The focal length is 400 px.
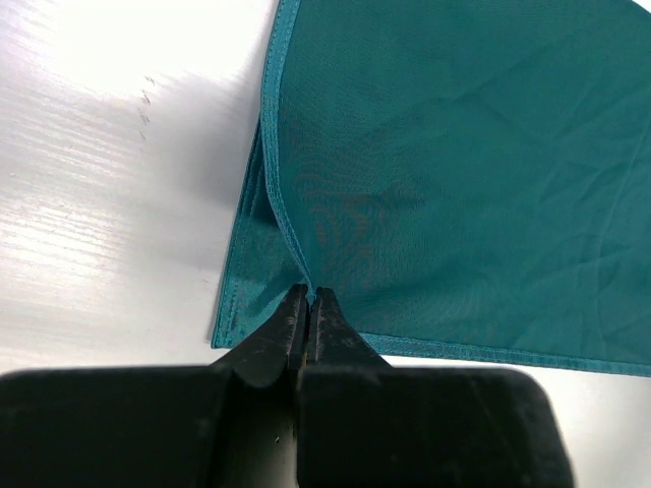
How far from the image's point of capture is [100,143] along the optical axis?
16.4 cm

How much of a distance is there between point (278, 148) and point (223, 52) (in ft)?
0.15

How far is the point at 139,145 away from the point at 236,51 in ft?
0.19

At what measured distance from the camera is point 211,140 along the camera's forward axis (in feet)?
0.59

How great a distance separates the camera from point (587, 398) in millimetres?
354

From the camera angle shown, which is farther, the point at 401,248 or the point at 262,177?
the point at 401,248

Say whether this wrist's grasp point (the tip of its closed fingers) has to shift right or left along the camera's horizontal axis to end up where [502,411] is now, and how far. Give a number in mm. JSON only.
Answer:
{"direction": "right", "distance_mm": 20}

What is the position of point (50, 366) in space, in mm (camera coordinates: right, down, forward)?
(-131, 55, 186)

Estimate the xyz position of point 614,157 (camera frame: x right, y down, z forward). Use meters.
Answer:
(0.191, -0.062, 0.262)

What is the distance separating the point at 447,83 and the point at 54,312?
0.22 meters

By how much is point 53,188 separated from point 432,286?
0.20 metres

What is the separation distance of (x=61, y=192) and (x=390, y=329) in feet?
0.58

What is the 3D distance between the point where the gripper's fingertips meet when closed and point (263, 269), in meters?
0.06

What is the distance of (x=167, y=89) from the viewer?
0.545ft

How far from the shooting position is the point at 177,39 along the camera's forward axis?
0.16 metres

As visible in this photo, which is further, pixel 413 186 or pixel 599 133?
pixel 599 133

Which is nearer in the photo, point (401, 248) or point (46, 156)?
point (46, 156)

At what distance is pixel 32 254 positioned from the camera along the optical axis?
169mm

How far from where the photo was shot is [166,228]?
18.4 cm

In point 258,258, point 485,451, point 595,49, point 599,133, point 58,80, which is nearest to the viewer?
point 485,451

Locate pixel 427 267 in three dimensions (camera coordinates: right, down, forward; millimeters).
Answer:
(57, 10, 230)

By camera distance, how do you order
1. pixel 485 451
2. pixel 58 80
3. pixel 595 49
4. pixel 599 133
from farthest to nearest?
pixel 599 133 > pixel 595 49 > pixel 58 80 > pixel 485 451

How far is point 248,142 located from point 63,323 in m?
0.12

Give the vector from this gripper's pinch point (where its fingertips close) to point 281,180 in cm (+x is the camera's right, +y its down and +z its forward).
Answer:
(-1.7, -5.0, 4.2)

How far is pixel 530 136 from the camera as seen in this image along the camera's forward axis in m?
0.23

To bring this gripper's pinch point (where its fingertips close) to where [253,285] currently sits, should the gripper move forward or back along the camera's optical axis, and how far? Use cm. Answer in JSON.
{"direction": "forward", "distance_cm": 5.3}

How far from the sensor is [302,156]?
19.2 centimetres
